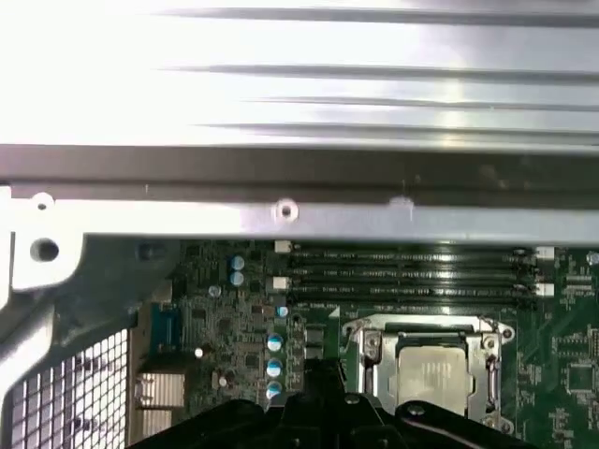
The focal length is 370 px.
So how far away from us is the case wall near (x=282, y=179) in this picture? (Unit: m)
0.074m
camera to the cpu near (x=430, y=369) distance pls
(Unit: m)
0.212m
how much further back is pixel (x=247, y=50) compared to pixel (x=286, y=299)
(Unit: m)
0.035m
